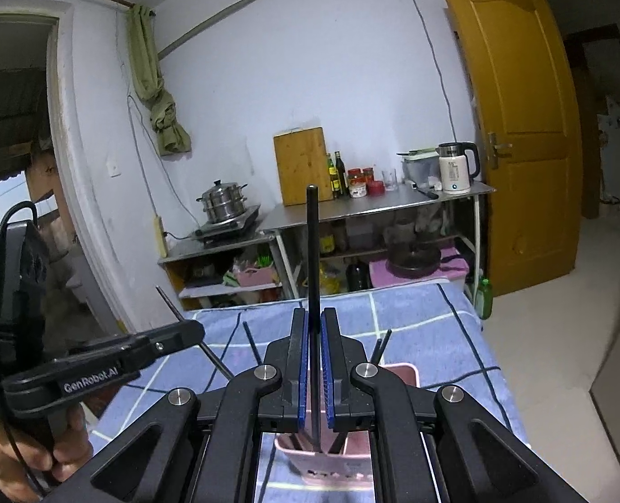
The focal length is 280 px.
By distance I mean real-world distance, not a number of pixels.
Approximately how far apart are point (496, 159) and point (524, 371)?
104.3 centimetres

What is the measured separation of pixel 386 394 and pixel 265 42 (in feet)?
6.120

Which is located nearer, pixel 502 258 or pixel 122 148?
pixel 122 148

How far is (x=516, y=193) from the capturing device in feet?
3.829

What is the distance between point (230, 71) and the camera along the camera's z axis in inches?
56.35

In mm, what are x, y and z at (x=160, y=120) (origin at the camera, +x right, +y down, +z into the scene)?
(-945, -825, 1420)

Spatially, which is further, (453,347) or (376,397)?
(453,347)

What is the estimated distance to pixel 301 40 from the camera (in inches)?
51.90

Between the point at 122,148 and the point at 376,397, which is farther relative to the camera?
the point at 122,148

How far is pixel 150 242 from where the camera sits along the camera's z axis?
4.548ft

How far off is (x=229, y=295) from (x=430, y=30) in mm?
2026

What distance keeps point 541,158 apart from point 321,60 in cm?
139.5

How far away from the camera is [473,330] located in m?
0.429

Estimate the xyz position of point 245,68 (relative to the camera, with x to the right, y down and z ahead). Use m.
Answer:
(-0.402, -1.140, 1.418)

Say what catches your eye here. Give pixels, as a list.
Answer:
- black chopstick [311,252]

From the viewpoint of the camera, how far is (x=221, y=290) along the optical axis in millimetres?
1500

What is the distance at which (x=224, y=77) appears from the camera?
1.449 m

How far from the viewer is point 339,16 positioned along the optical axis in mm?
1219
